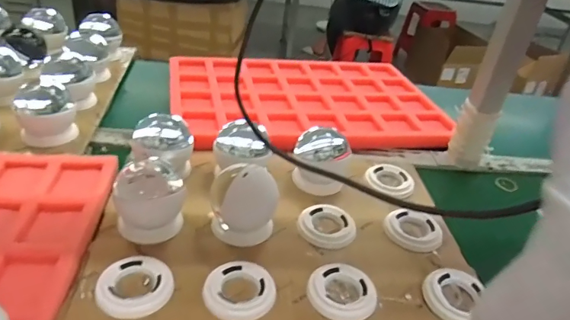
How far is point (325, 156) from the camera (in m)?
0.56
